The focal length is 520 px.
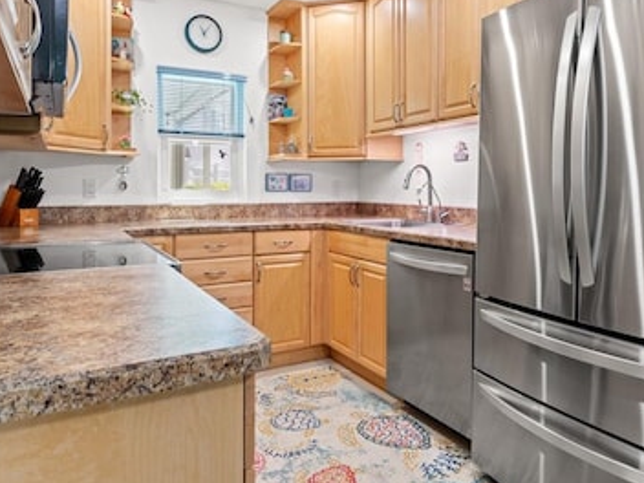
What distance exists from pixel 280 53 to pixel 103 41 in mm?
1304

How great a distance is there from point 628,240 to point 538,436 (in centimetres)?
74

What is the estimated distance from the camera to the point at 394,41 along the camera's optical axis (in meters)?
3.07

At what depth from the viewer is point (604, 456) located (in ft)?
5.00

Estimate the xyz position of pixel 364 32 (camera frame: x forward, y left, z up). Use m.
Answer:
(3.37, -0.29, 1.42)

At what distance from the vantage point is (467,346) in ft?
7.17

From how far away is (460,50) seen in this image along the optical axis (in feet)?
8.37

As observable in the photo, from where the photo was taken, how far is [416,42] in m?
2.89

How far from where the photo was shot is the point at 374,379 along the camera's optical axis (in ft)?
9.84

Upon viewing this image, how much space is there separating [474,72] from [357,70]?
115 cm

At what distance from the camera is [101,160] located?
3304 mm

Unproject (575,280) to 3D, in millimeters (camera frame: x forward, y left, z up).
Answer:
(1561, -772, -115)

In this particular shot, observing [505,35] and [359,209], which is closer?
[505,35]

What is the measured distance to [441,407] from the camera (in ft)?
7.79

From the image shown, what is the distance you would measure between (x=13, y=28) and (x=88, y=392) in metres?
0.61

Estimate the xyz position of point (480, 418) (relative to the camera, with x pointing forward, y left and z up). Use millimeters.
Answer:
(2057, -616, -672)

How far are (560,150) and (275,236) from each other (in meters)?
1.95

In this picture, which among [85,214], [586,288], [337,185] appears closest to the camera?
[586,288]

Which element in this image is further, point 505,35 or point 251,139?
point 251,139

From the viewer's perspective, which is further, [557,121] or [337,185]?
[337,185]

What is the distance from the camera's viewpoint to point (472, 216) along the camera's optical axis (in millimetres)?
2985

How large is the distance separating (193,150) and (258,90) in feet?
2.14

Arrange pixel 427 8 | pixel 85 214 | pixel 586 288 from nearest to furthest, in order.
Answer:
pixel 586 288 → pixel 427 8 → pixel 85 214
